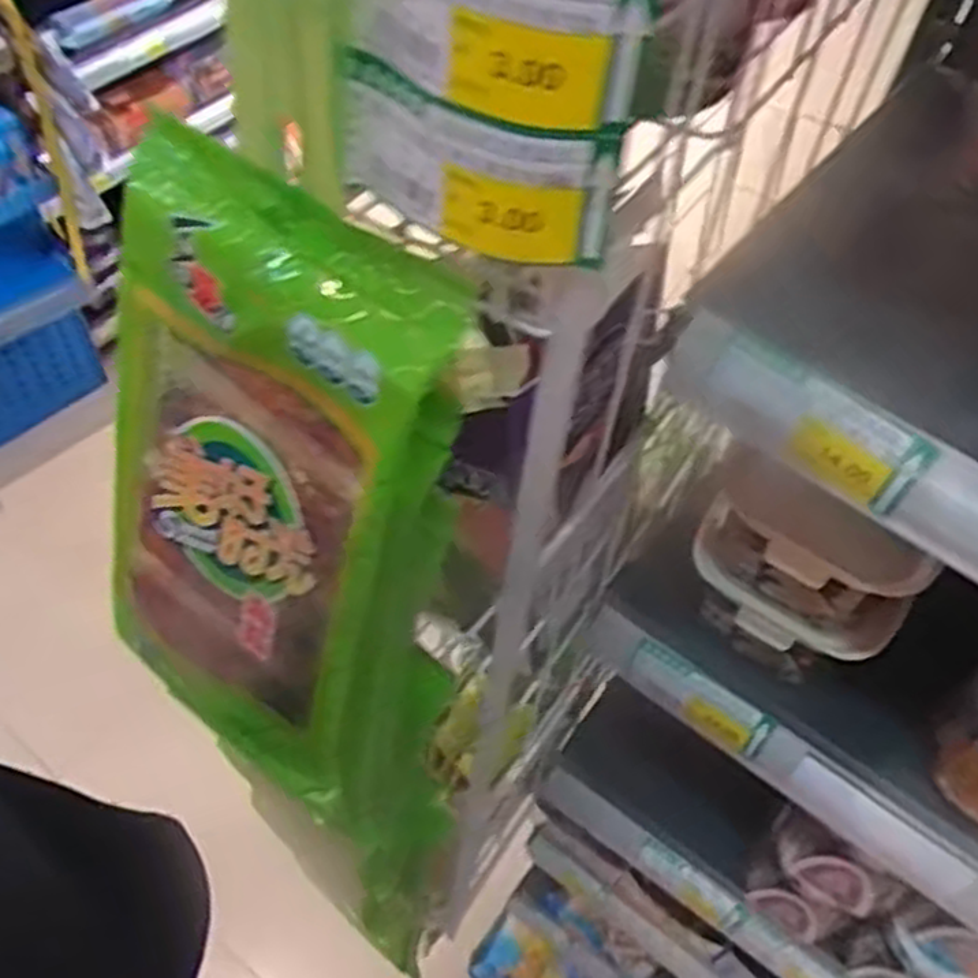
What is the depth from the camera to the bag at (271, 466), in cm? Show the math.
Edges: (162, 115), (368, 813)
Real size parallel to the image plane ≈ 27.5 cm
Size in the image = √((368 − 162)² + (813 − 115)²) = 728 px
Focal length ≈ 980 px
Distance = focal length × real size / size in the image = 980 × 27.5 / 728 = 37.0 cm
